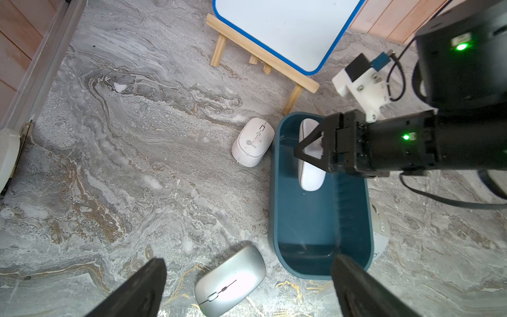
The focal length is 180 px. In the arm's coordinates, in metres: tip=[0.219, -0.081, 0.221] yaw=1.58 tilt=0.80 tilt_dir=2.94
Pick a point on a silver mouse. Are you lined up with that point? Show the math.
Silver mouse: pixel (228, 283)
Where the gripper would land if lowered vertically: (223, 234)
Gap right in the image ~ 0.008 m
Gap up in the image ~ -0.061 m
Image right, in the arm's axes = (cos(yaw), sin(yaw)) = (cos(1.58), sin(1.58)) = (-0.009, 1.000)
Image up, in the arm's axes = (-sin(yaw), cos(yaw)) = (-1.000, -0.009)
Move = gap right * image right + gap up * image up = 0.008 * (-0.009, 1.000) + (-0.061) * (-1.000, -0.009) = (0.061, 0.009) m
Goal = tip + move = (0.219, -0.081) + (0.061, 0.009) = (0.280, -0.072) m
Distance to move = sqrt(0.061**2 + 0.009**2) = 0.062 m
Lined up (within 0.02 m)? 0.062 >= 0.02, so no
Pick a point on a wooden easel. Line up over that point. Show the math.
Wooden easel: pixel (228, 32)
Where the gripper would land if lowered vertically: (223, 234)
Gap right in the image ~ -0.011 m, ignoring height (the point only appears right of the landing spot because of the viewpoint)
Gap up in the image ~ 0.304 m
Image right, in the arm's axes = (cos(yaw), sin(yaw)) = (cos(1.58), sin(1.58)) = (-0.009, 1.000)
Image up, in the arm's axes = (-sin(yaw), cos(yaw)) = (-1.000, -0.009)
Move = gap right * image right + gap up * image up = -0.011 * (-0.009, 1.000) + 0.304 * (-1.000, -0.009) = (-0.304, -0.014) m
Goal = tip + move = (0.219, -0.081) + (-0.304, -0.014) = (-0.085, -0.095) m
Distance to move = sqrt((-0.304)**2 + (-0.014)**2) = 0.304 m
Lined up before the move (within 0.02 m)? 0.304 >= 0.02, so no
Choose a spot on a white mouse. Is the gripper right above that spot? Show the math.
White mouse: pixel (254, 140)
Where the gripper would land if lowered vertically: (223, 234)
Gap right in the image ~ 0.045 m
Gap up in the image ~ 0.146 m
Image right, in the arm's axes = (cos(yaw), sin(yaw)) = (cos(1.58), sin(1.58)) = (-0.009, 1.000)
Image up, in the arm's axes = (-sin(yaw), cos(yaw)) = (-1.000, -0.009)
Move = gap right * image right + gap up * image up = 0.045 * (-0.009, 1.000) + 0.146 * (-1.000, -0.009) = (-0.146, 0.044) m
Goal = tip + move = (0.219, -0.081) + (-0.146, 0.044) = (0.073, -0.037) m
Distance to move = sqrt((-0.146)**2 + 0.044**2) = 0.152 m
Lined up (within 0.02 m)? 0.152 >= 0.02, so no
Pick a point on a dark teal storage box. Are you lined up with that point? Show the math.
Dark teal storage box: pixel (319, 221)
Where the gripper would land if lowered vertically: (223, 234)
Gap right in the image ~ 0.174 m
Gap up in the image ~ 0.017 m
Image right, in the arm's axes = (cos(yaw), sin(yaw)) = (cos(1.58), sin(1.58)) = (-0.009, 1.000)
Image up, in the arm's axes = (-sin(yaw), cos(yaw)) = (-1.000, -0.009)
Move = gap right * image right + gap up * image up = 0.174 * (-0.009, 1.000) + 0.017 * (-1.000, -0.009) = (-0.019, 0.174) m
Goal = tip + move = (0.219, -0.081) + (-0.019, 0.174) = (0.200, 0.093) m
Distance to move = sqrt((-0.019)**2 + 0.174**2) = 0.175 m
Lined up (within 0.02 m)? 0.175 >= 0.02, so no
